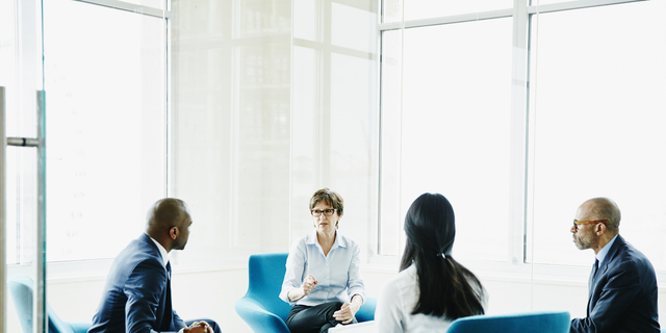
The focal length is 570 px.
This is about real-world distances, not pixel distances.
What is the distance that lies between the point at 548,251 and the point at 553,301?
358 millimetres

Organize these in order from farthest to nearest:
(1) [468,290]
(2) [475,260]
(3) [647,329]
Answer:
(2) [475,260] → (3) [647,329] → (1) [468,290]

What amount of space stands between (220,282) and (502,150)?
249 cm

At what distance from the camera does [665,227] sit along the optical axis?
12.4 ft

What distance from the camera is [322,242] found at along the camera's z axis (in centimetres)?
361

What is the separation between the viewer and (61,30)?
409 cm

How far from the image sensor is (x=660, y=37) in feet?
12.6

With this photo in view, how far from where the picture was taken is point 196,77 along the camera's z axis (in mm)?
4688

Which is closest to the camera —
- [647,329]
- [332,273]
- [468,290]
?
[468,290]

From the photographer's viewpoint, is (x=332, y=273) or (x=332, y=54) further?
(x=332, y=54)

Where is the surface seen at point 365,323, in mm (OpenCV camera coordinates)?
(166, 793, 2908)

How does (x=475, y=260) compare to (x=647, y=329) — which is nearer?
(x=647, y=329)

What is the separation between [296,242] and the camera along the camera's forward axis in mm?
3559

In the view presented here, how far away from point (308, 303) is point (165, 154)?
6.14ft

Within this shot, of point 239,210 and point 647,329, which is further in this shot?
point 239,210

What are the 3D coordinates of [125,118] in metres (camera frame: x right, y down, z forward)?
(-1.59, -0.37, 4.39)

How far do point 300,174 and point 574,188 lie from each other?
2180 millimetres

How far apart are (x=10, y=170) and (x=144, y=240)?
1339 millimetres

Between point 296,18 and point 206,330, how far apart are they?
2.99 metres

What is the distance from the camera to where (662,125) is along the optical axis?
3834mm

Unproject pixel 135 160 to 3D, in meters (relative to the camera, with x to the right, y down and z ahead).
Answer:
(-1.53, -0.04, 4.45)

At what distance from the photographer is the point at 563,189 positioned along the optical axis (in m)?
4.12

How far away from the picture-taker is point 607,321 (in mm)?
2746
